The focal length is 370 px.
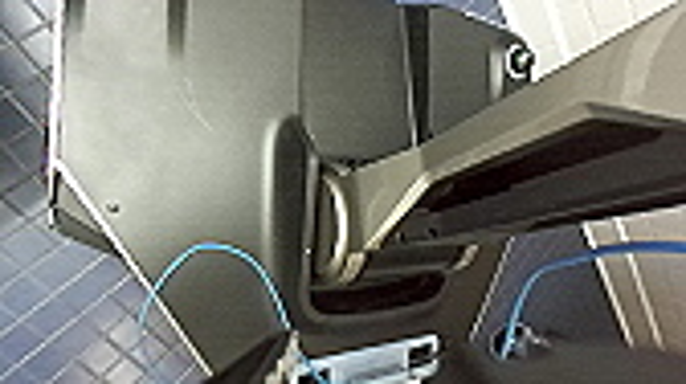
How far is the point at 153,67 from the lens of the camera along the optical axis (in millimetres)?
343

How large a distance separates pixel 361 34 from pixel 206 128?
25.8 centimetres

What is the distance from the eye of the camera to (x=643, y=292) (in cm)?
124.6

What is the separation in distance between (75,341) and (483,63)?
774mm

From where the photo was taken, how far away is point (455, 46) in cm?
53.1

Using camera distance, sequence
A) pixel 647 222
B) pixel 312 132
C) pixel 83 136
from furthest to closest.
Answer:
1. pixel 647 222
2. pixel 312 132
3. pixel 83 136

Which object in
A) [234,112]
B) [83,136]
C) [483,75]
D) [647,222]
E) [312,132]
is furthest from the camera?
[647,222]

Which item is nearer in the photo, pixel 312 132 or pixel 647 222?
pixel 312 132

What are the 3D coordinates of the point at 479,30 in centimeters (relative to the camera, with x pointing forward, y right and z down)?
(54.9, 21.2, -25.8)

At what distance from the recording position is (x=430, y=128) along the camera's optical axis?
52.4 cm

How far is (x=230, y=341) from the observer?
1.213 feet

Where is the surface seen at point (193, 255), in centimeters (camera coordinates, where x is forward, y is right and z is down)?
(35.4, -13.9, 5.1)

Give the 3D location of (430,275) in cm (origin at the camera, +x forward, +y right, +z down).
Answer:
(48.8, 12.3, 9.7)

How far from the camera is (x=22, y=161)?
0.528 metres

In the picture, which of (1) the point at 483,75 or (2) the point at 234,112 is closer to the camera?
(2) the point at 234,112

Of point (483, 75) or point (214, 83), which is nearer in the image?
point (214, 83)

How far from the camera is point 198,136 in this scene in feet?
1.185

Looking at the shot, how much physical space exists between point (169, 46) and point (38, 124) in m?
0.333

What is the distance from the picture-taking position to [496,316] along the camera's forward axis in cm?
104.4

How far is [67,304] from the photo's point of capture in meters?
0.572

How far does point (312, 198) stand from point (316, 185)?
0.013m

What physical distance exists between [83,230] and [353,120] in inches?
12.99

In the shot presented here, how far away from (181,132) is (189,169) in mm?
36
